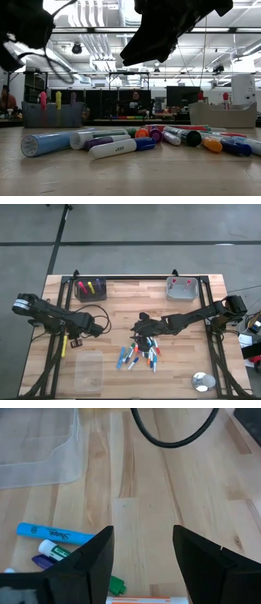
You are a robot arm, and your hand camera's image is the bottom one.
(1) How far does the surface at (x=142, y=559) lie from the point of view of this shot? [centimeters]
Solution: Roughly 23.2cm from the viewpoint.
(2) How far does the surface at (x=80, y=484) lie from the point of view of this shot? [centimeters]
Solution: Roughly 29.7cm from the viewpoint.
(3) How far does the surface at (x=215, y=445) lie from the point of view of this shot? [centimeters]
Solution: Roughly 34.0cm from the viewpoint.
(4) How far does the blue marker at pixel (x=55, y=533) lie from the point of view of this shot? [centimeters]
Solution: Roughly 23.6cm from the viewpoint.
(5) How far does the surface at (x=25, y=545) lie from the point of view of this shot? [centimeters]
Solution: Roughly 24.5cm from the viewpoint.
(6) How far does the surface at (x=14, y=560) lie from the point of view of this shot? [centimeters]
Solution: Roughly 23.4cm from the viewpoint.
